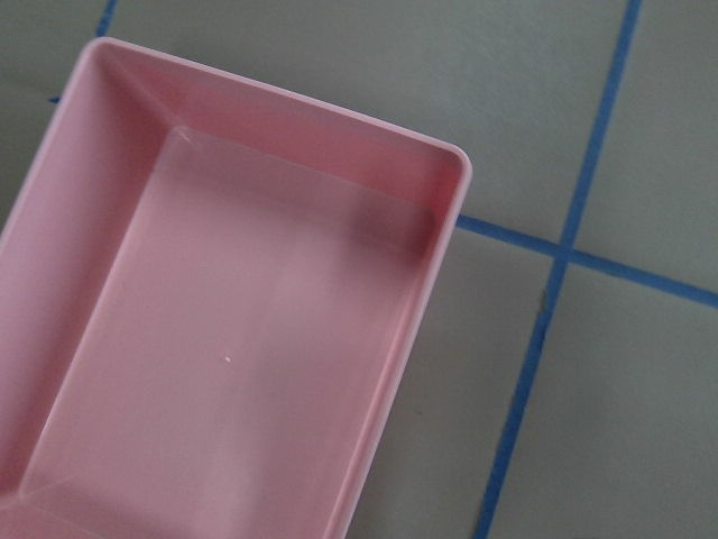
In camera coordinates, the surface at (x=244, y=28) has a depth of 422 mm.
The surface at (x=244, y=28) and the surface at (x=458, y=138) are 197 mm apart.
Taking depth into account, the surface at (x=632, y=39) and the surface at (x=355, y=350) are 315 mm apart.
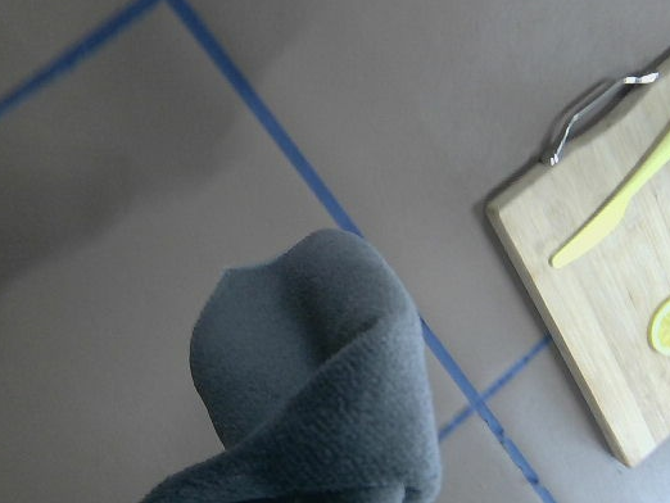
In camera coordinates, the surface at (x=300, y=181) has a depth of 400 mm.
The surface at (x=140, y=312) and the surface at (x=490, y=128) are 279 mm apart.
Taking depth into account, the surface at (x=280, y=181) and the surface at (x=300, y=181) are 14 mm apart.
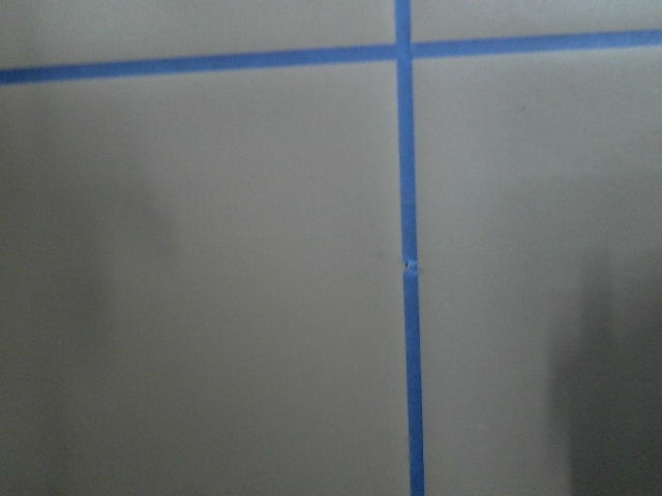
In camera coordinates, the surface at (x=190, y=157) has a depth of 312 mm.
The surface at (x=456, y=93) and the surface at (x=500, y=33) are 45 mm apart.
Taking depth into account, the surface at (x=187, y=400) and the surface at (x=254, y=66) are 226 mm apart.
